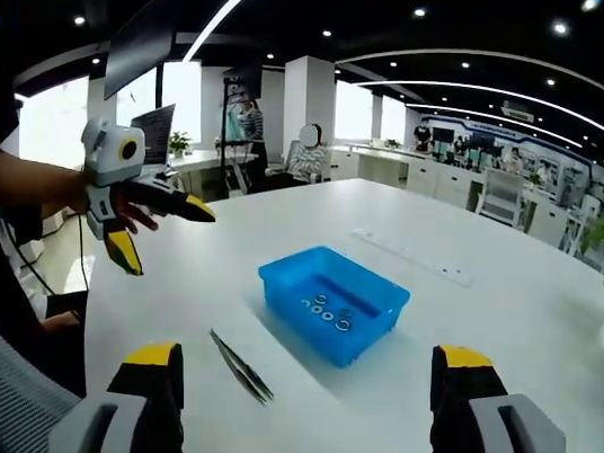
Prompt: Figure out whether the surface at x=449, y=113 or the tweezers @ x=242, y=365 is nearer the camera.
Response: tweezers @ x=242, y=365

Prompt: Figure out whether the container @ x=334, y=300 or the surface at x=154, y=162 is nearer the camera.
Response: container @ x=334, y=300

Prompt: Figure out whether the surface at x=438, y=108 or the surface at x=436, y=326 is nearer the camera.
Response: surface at x=436, y=326

